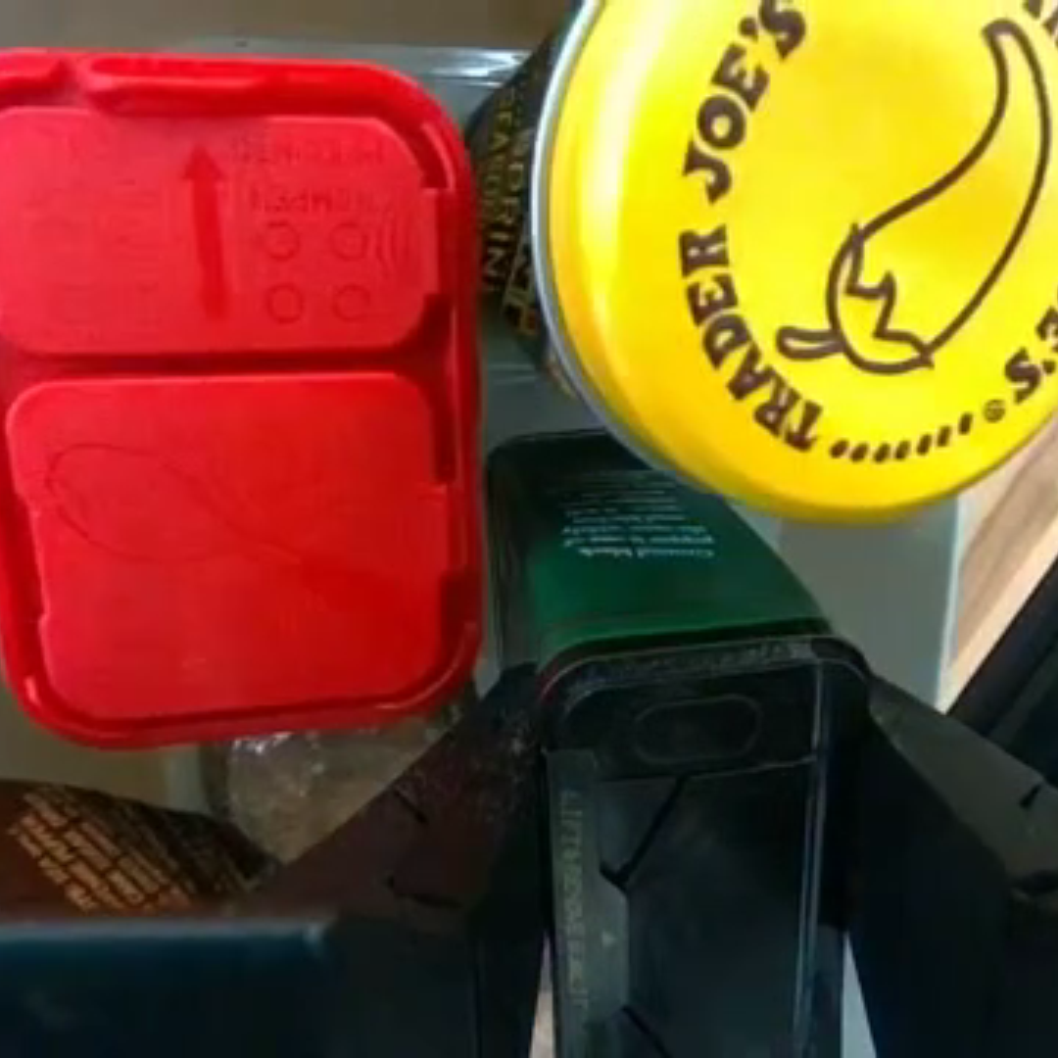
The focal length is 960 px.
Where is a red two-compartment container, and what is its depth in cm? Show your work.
Location: (201, 230)
Endpoints: (191, 59), (203, 738)
Size in pixels = √((203 − 191)² + (738 − 59)²) = 679 px
Real size ≈ 6.3 cm
Distance from the camera = focal length × real size ÷ size in pixels = 960 × 6.3 ÷ 679 = 8.9 cm
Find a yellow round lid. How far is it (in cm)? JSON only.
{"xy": [853, 174], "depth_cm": 6.7}
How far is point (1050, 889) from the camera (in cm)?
6.0
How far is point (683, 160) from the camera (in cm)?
6.3
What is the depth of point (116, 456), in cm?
8.6
